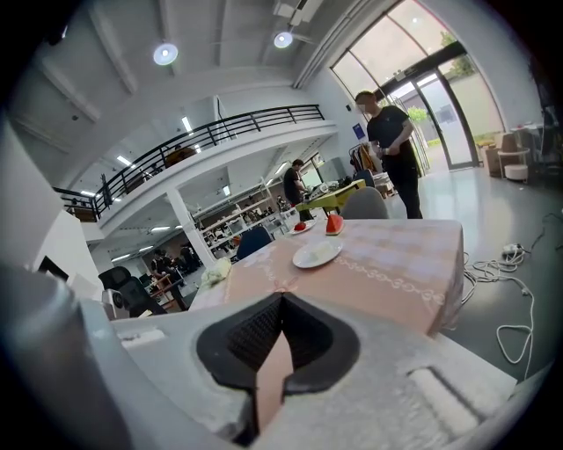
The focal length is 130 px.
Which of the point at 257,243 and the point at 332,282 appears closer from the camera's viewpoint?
the point at 332,282

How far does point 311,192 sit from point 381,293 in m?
1.846

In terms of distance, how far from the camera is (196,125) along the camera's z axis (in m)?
3.041

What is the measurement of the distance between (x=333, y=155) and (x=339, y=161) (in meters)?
0.331

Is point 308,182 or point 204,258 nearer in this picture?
point 204,258

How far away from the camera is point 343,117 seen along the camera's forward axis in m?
3.298

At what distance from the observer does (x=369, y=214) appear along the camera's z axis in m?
0.656

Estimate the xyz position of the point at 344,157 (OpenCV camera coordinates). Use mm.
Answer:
(2150, -2310, 4064)

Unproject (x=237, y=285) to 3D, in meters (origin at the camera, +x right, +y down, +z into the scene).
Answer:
(-0.144, 0.198, 0.398)

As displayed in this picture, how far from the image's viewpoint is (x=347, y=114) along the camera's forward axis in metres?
3.155

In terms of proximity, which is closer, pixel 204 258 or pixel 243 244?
pixel 243 244

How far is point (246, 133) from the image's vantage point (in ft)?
10.038

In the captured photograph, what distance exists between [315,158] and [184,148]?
4592mm

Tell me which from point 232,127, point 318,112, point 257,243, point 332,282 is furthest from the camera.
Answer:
point 318,112

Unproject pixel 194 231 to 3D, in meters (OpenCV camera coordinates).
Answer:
(-1.832, 0.151, 2.491)

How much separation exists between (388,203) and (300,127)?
120.14 inches

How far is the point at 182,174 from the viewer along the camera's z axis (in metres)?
2.395

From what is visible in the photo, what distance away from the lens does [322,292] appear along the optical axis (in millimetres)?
223

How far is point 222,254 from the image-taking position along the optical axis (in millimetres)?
2973

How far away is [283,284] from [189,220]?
292.8 centimetres

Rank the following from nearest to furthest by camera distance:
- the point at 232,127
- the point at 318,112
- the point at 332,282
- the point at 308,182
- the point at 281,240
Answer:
the point at 332,282, the point at 281,240, the point at 232,127, the point at 318,112, the point at 308,182

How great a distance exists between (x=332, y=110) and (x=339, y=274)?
206.21 inches

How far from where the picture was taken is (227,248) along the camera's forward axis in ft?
10.051
